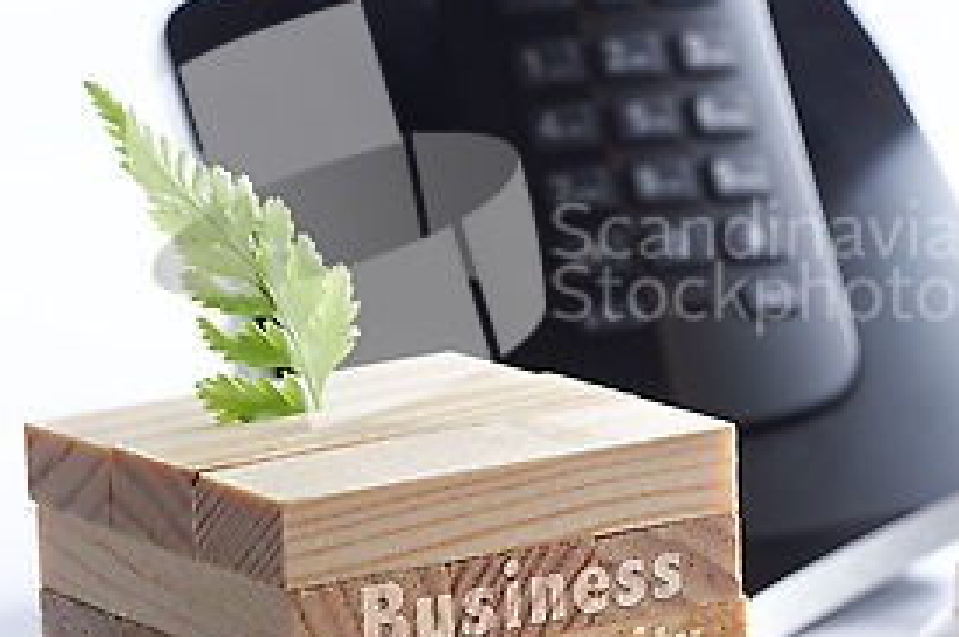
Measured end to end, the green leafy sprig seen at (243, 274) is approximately 1.8 in.
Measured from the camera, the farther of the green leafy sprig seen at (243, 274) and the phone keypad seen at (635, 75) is the phone keypad.
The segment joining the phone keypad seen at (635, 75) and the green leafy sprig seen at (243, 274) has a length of 5.9 in.
